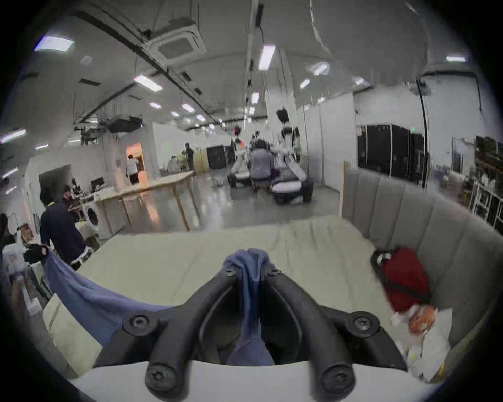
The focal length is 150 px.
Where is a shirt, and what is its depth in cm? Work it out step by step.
Pixel: (262, 159)
Edges: (251, 163), (271, 164)
Span in the image = √((271 − 251)² + (164 − 163)²) = 20 px
True span ≈ 41.7 cm
Depth = focal length × true span ÷ span in the image = 150 × 41.7 ÷ 20 = 312.8 cm
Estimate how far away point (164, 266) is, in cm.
66.8
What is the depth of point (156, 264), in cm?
67.8
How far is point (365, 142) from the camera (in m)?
3.083
